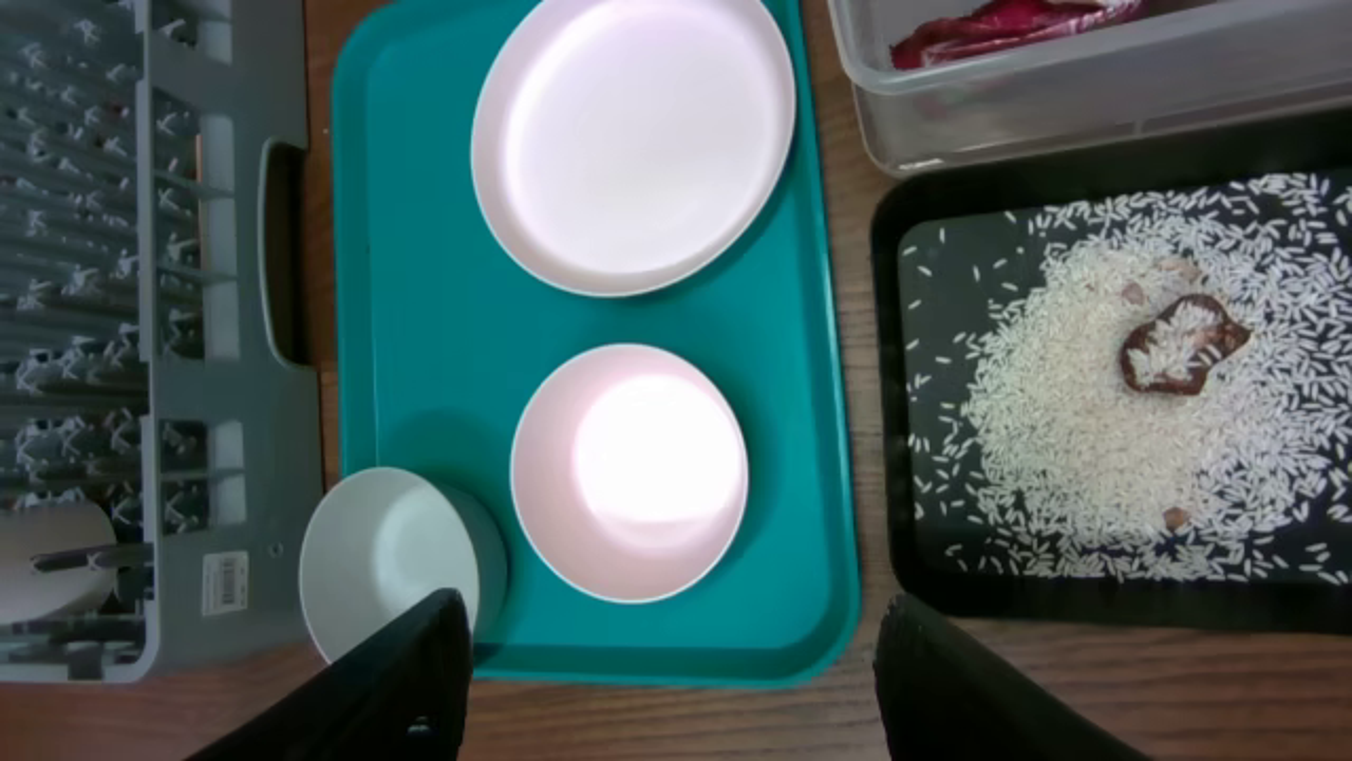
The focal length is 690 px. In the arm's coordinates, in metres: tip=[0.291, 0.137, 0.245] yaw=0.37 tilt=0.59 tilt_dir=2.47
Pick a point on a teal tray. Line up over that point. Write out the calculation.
Teal tray: pixel (457, 330)
Going straight down, the gripper lands at: (834, 486)
Error right in the picture ≈ -0.223 m
Error up in the picture ≈ 0.085 m
Picture right, in the arm's axes = (cos(yaw), sin(yaw)) = (cos(0.37), sin(0.37)) = (0.932, 0.362)
Picture up, in the arm's axes = (-sin(yaw), cos(yaw)) = (-0.362, 0.932)
Move = error right × picture right + error up × picture up = -0.223 × (0.932, 0.362) + 0.085 × (-0.362, 0.932) = (-0.239, -0.002) m
New position = tip + move = (0.291, 0.137) + (-0.239, -0.002) = (0.052, 0.135) m
Distance to move = √((-0.239)² + (-0.002)²) = 0.239 m
Lined up already (within 0.02 m)? 0.239 ≥ 0.02, so no
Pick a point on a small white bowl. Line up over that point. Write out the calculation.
Small white bowl: pixel (630, 476)
Going straight down, the gripper lands at: (834, 486)
Error right in the picture ≈ -0.103 m
Error up in the picture ≈ 0.002 m
Picture right, in the arm's axes = (cos(yaw), sin(yaw)) = (cos(0.37), sin(0.37)) = (0.932, 0.362)
Picture up, in the arm's axes = (-sin(yaw), cos(yaw)) = (-0.362, 0.932)
Move = error right × picture right + error up × picture up = -0.103 × (0.932, 0.362) + 0.002 × (-0.362, 0.932) = (-0.097, -0.035) m
New position = tip + move = (0.291, 0.137) + (-0.097, -0.035) = (0.194, 0.102) m
Distance to move = √((-0.097)² + (-0.035)²) = 0.103 m
Lined up already (within 0.02 m)? 0.103 ≥ 0.02, so no
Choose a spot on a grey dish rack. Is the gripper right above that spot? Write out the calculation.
Grey dish rack: pixel (157, 402)
Going straight down, the gripper lands at: (834, 486)
Error right in the picture ≈ -0.338 m
Error up in the picture ≈ 0.039 m
Picture right, in the arm's axes = (cos(yaw), sin(yaw)) = (cos(0.37), sin(0.37)) = (0.932, 0.362)
Picture up, in the arm's axes = (-sin(yaw), cos(yaw)) = (-0.362, 0.932)
Move = error right × picture right + error up × picture up = -0.338 × (0.932, 0.362) + 0.039 × (-0.362, 0.932) = (-0.329, -0.086) m
New position = tip + move = (0.291, 0.137) + (-0.329, -0.086) = (-0.038, 0.051) m
Distance to move = √((-0.329)² + (-0.086)²) = 0.340 m
Lined up (within 0.02 m)? 0.340 ≥ 0.02, so no
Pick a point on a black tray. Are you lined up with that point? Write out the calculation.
Black tray: pixel (1302, 144)
Going straight down, the gripper lands at: (834, 486)
Error right in the picture ≈ 0.186 m
Error up in the picture ≈ 0.143 m
Picture right, in the arm's axes = (cos(yaw), sin(yaw)) = (cos(0.37), sin(0.37)) = (0.932, 0.362)
Picture up, in the arm's axes = (-sin(yaw), cos(yaw)) = (-0.362, 0.932)
Move = error right × picture right + error up × picture up = 0.186 × (0.932, 0.362) + 0.143 × (-0.362, 0.932) = (0.122, 0.201) m
New position = tip + move = (0.291, 0.137) + (0.122, 0.201) = (0.413, 0.338) m
Distance to move = √(0.122² + 0.201²) = 0.235 m
Lined up (within 0.02 m)? 0.235 ≥ 0.02, so no
